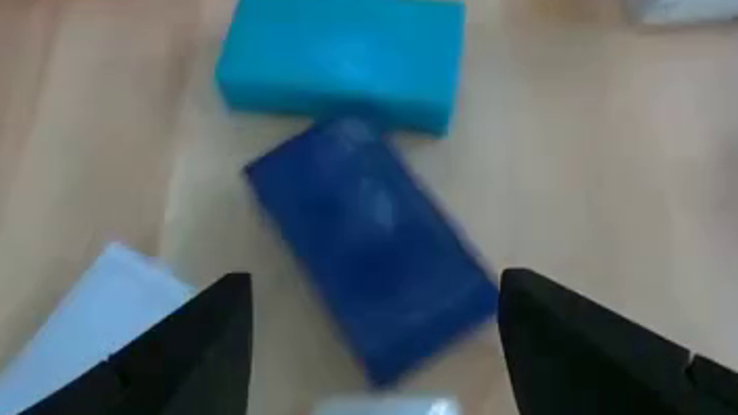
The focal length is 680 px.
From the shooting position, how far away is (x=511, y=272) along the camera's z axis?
10.6 cm

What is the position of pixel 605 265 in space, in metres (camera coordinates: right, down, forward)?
(0.056, 0.014, 0.166)

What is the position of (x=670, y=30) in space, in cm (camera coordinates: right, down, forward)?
(8.5, -5.0, 19.5)

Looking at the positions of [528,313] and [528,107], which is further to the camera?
[528,107]

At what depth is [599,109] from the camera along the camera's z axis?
0.607 feet

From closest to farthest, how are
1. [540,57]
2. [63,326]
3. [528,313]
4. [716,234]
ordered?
[528,313]
[63,326]
[716,234]
[540,57]

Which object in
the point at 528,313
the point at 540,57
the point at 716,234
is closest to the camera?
the point at 528,313

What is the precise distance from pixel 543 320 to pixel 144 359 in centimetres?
5.0

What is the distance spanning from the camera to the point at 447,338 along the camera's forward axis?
0.145 m

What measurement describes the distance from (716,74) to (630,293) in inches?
2.74

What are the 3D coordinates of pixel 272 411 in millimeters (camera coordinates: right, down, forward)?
(-22, 46, 154)

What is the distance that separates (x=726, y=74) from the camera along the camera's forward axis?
0.618 feet

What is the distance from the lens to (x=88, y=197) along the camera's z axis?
0.178 metres

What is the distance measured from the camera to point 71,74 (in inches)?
7.70

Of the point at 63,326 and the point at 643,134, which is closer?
the point at 63,326

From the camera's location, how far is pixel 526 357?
0.098m

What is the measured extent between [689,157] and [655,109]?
1.6cm

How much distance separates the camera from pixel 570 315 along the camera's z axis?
0.088 meters

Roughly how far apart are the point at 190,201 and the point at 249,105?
30 millimetres

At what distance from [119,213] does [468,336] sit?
9.4 centimetres

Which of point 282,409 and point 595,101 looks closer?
point 282,409

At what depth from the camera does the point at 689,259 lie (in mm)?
167

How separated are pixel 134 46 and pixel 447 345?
128mm
